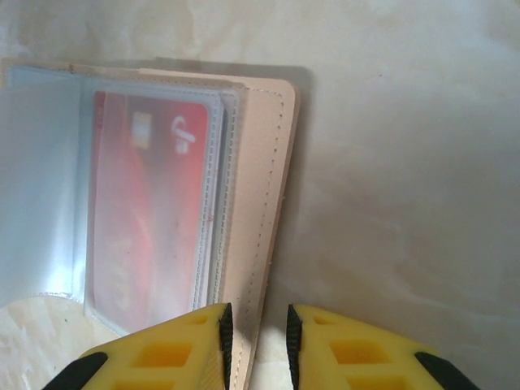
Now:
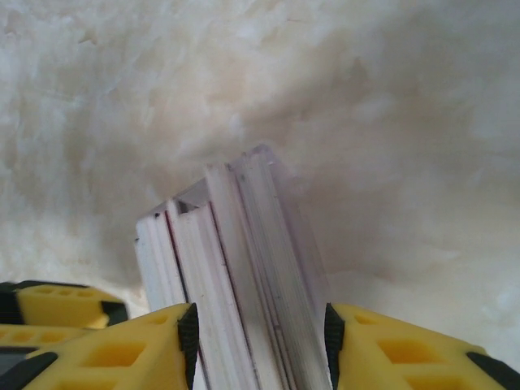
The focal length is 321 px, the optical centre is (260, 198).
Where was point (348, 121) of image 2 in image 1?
out of view
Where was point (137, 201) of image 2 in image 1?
out of view
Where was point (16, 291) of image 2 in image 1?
out of view
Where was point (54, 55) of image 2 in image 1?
out of view
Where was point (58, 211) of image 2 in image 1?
out of view
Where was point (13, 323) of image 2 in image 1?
out of view
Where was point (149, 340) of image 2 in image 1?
on the gripper
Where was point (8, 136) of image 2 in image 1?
out of view
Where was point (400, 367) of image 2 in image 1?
on the gripper
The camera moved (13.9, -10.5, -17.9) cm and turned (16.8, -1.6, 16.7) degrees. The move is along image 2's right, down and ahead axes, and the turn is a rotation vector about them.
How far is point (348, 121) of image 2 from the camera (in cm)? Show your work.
Same point in image 1: out of view, so can't triangulate
Depth ≈ 16.0 cm
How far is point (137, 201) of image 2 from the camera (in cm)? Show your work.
Same point in image 1: out of view, so can't triangulate
Depth ≈ 24.3 cm
